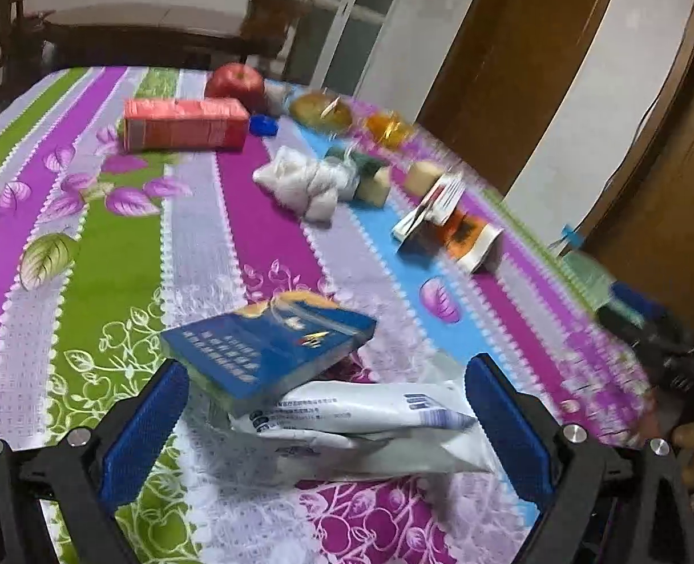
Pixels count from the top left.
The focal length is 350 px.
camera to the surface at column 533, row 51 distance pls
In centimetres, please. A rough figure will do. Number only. 155
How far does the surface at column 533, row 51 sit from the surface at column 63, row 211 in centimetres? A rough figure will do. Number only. 233
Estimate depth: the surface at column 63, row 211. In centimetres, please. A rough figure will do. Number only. 19
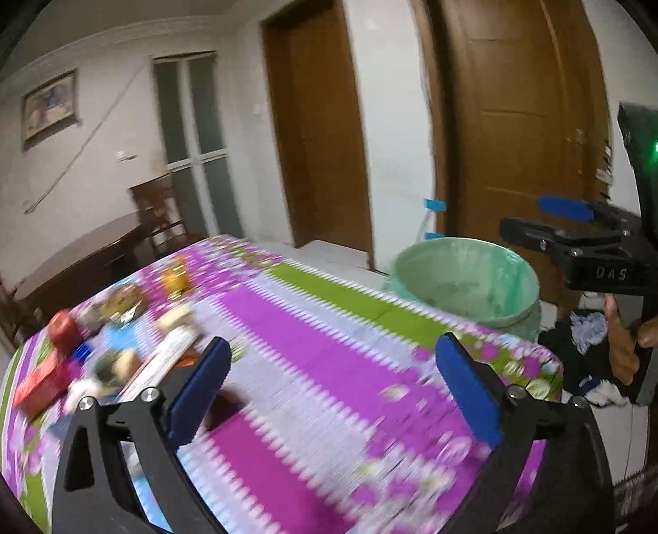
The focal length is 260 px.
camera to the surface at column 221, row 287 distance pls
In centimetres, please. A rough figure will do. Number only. 40
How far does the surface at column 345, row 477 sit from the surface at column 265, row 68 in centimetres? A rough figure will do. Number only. 244
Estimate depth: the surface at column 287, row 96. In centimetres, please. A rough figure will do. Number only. 188
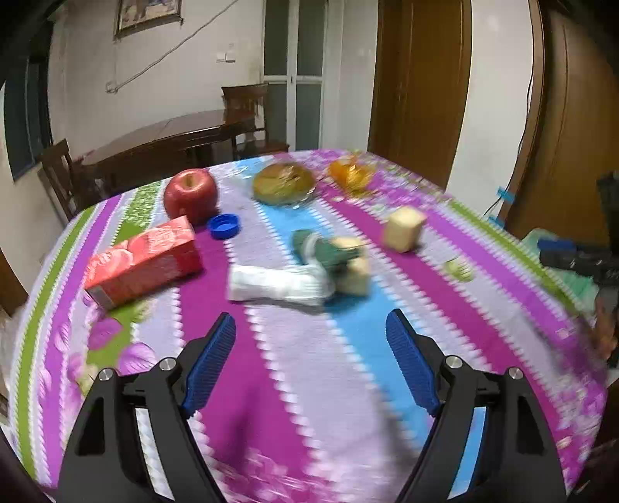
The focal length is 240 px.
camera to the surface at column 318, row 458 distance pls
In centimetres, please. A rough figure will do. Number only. 11
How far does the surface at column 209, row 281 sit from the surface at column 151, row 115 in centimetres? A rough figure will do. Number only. 214
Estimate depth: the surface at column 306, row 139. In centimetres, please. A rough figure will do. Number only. 240
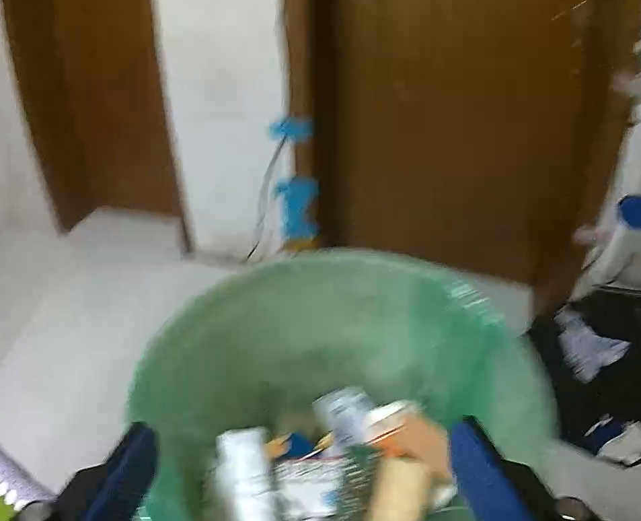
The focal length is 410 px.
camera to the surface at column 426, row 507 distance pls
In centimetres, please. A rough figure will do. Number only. 23
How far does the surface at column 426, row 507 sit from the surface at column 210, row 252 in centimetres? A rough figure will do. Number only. 148
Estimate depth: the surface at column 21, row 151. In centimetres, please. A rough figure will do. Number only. 165
